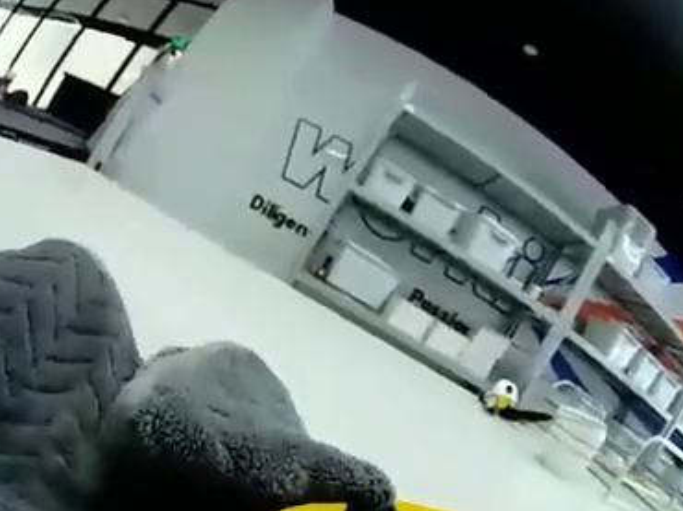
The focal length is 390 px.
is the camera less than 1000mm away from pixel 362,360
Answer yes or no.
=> Yes
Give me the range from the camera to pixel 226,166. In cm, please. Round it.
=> 265cm
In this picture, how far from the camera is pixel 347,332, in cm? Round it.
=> 77cm
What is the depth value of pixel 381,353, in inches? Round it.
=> 30in
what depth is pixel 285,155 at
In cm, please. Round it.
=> 269cm
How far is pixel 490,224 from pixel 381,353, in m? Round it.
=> 1.53m
